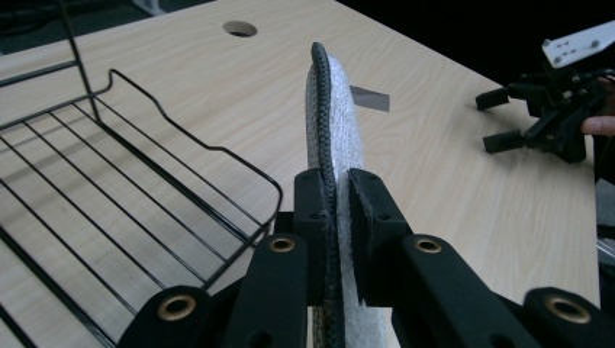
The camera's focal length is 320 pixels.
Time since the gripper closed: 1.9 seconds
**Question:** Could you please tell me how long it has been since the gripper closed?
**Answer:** It has been 1.9 seconds since the gripper closed.

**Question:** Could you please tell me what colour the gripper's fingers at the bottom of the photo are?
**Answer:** The gripper's fingers are black.

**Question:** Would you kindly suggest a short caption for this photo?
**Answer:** Gripper holding a fabric item over a table

**Question:** The basket at (131, 189) or the spot at (334, 137), which one's closer?
**Answer:** the spot at (334, 137)

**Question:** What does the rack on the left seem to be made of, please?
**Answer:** Metal wire

